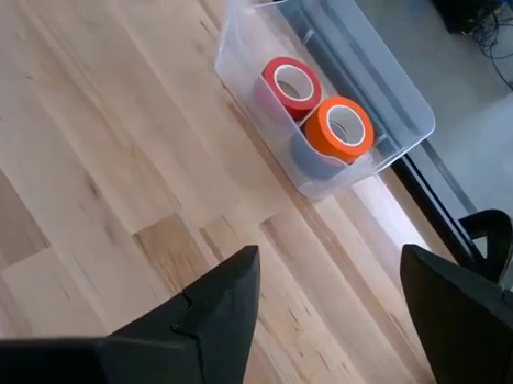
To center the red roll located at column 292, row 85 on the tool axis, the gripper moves 2.1 cm to the left and 3.7 cm up.
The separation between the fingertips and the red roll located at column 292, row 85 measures 29.4 cm.
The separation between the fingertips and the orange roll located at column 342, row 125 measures 24.8 cm.
